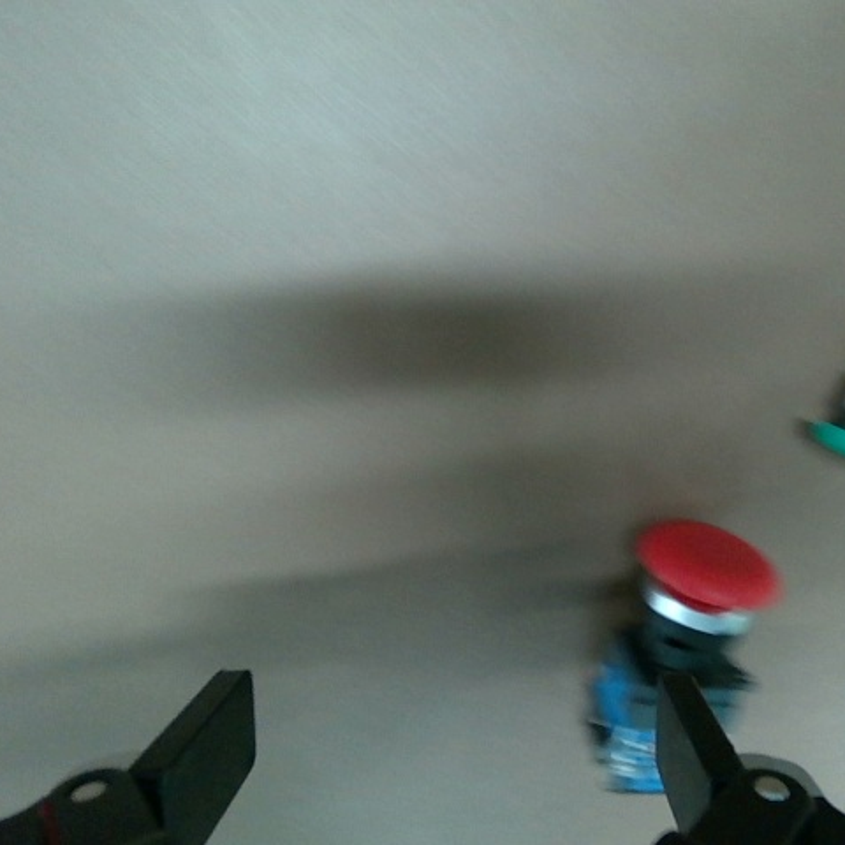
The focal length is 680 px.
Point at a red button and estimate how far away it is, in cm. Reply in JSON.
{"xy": [708, 567], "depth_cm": 19.0}
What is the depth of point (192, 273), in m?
0.17
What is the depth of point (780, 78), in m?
0.17
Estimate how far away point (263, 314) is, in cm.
17.1
